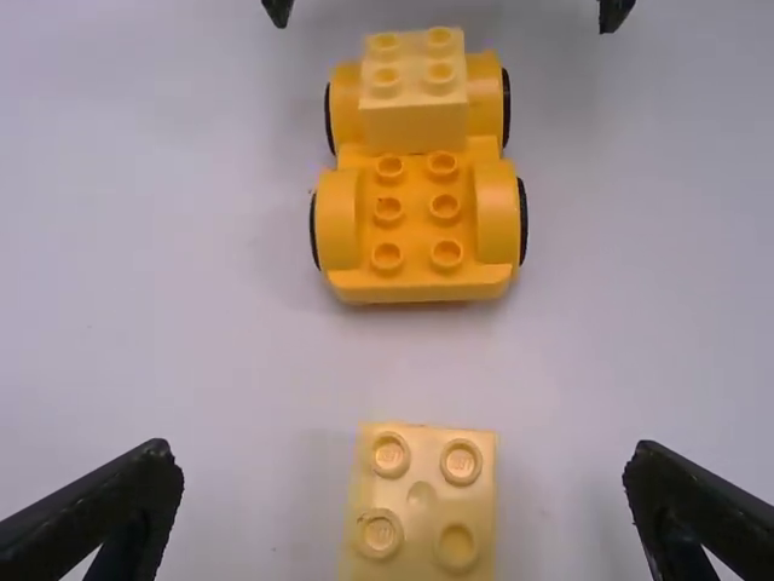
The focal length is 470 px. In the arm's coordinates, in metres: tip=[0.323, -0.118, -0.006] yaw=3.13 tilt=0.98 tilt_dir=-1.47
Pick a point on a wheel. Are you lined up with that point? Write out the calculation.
Wheel: at (312, 205)
Spot straight below the gripper: (408, 475)
Error right in the image ≈ -0.025 m
Error up in the image ≈ 0.073 m
Image right, in the arm's axes = (cos(yaw), sin(yaw)) = (cos(3.13), sin(3.13)) = (-1.000, 0.012)
Image up, in the arm's axes = (-sin(yaw), cos(yaw)) = (-0.012, -1.000)
Move = error right * image right + error up * image up = -0.025 * (-1.000, 0.012) + 0.073 * (-0.012, -1.000) = (0.024, -0.073) m
Target = tip + move = (0.323, -0.118) + (0.024, -0.073) = (0.347, -0.191) m
Length of the move = sqrt(0.024^2 + (-0.073)^2) = 0.077 m
Lined up (within 0.02 m)? 0.077 >= 0.02, so no
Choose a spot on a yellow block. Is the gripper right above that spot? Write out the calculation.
Yellow block: at (415, 229)
Spot straight below the gripper: (408, 475)
Error right in the image ≈ 0.003 m
Error up in the image ≈ 0.066 m
Image right, in the arm's axes = (cos(yaw), sin(yaw)) = (cos(3.13), sin(3.13)) = (-1.000, 0.012)
Image up, in the arm's axes = (-sin(yaw), cos(yaw)) = (-0.012, -1.000)
Move = error right * image right + error up * image up = 0.003 * (-1.000, 0.012) + 0.066 * (-0.012, -1.000) = (-0.004, -0.066) m
Target = tip + move = (0.323, -0.118) + (-0.004, -0.066) = (0.319, -0.184) m
Length of the move = sqrt((-0.004)^2 + (-0.066)^2) = 0.066 m
Lined up (within 0.02 m)? 0.066 >= 0.02, so no
